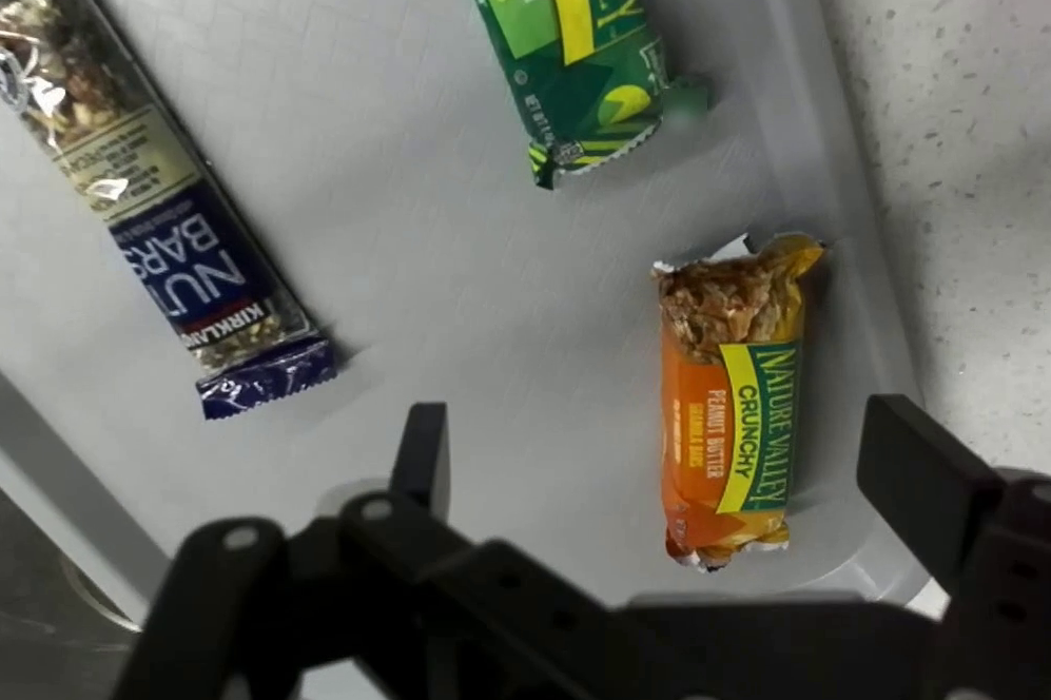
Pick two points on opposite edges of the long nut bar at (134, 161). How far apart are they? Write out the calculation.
True size ≈ 3.5 cm
Opposite edges: (83, 198), (184, 127)
Apparent size = √((184 − 83)² + (198 − 127)²) = 123 px
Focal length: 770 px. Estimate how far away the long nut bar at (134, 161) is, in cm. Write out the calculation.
Depth = focal length × true size ÷ apparent size = 770 × 3.5 ÷ 123 = 21.9 cm
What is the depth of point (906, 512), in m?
0.142
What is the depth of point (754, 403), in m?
0.238
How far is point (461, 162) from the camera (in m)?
0.231
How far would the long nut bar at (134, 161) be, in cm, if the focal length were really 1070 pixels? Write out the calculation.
Depth = focal length × true size ÷ apparent size = 1070 × 3.5 ÷ 123 = 30.4 cm
